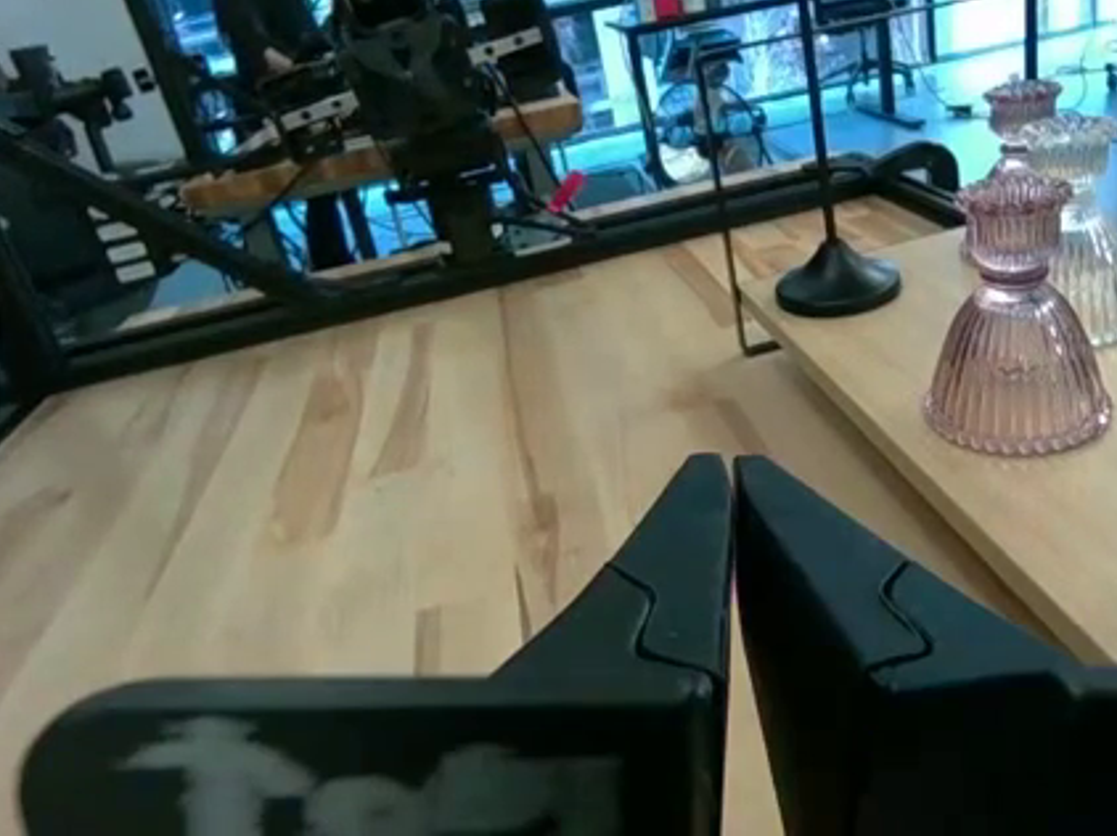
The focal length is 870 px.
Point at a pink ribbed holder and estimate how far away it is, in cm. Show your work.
Position in the image: (1017, 400)
Edge pixels: (1017, 167), (1017, 453)
Span in the image = 453 - 167 = 286 px
Physical span: about 10.2 cm
Distance from the camera = focal length * physical span / span in the image = 870 * 10.2 / 286 = 31.0 cm
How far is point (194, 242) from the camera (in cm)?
68.6
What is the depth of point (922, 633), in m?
0.063
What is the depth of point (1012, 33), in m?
5.026
